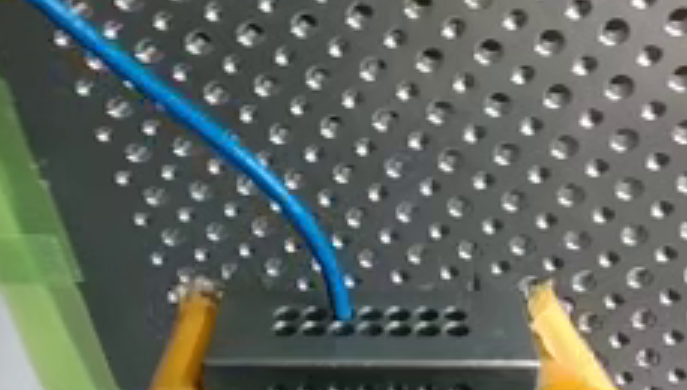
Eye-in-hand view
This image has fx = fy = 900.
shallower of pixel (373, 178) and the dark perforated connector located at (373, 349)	The dark perforated connector located at (373, 349)
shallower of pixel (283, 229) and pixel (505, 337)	Pixel (505, 337)
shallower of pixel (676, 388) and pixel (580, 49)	Pixel (580, 49)
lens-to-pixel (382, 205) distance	344 mm
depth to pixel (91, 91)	345 mm
